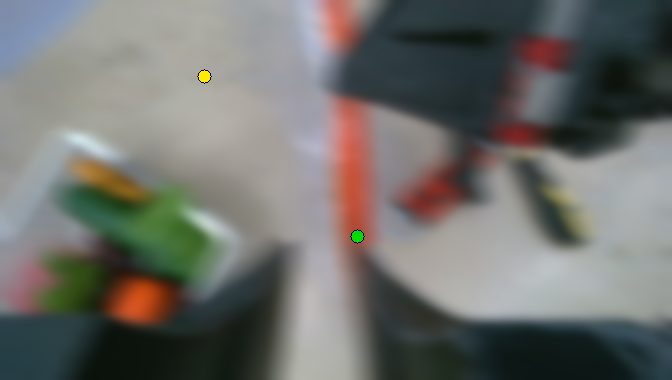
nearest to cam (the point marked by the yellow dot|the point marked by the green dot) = point marked by the green dot
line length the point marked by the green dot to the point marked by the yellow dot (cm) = 35.7
